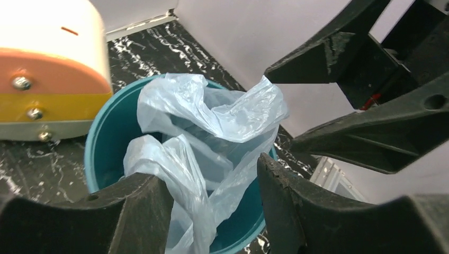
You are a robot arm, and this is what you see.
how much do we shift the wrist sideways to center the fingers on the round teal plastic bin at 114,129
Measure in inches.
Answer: The lateral offset of the round teal plastic bin from the gripper fingertips is 5.4 in left.
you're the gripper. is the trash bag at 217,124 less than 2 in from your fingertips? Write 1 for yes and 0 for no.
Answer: 1
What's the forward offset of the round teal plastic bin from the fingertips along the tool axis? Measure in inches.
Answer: The gripper's remaining advance to be level with the round teal plastic bin is 4.4 in.
